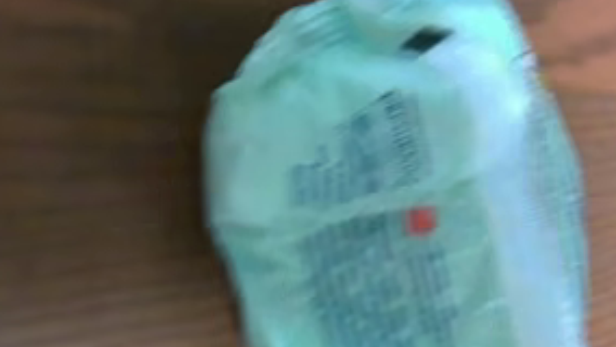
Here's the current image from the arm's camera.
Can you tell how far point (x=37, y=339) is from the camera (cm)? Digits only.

11.3

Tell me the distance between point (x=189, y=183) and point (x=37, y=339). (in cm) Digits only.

4.1

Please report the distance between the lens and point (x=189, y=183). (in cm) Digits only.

13.5

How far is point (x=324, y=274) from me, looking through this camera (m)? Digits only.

0.124

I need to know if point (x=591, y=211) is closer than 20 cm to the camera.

No.

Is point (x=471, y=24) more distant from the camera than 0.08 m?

Yes.

